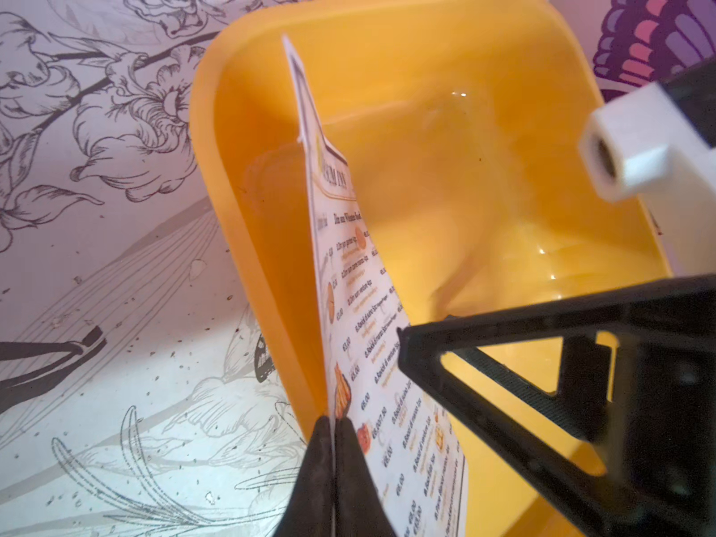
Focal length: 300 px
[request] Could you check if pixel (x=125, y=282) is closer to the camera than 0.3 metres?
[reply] Yes.
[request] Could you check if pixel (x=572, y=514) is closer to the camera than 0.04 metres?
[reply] No.
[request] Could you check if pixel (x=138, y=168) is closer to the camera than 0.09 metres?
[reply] No.
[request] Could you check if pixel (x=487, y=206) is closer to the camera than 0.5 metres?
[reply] Yes.
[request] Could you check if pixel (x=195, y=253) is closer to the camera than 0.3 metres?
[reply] Yes.
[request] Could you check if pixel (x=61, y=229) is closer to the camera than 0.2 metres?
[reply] Yes.
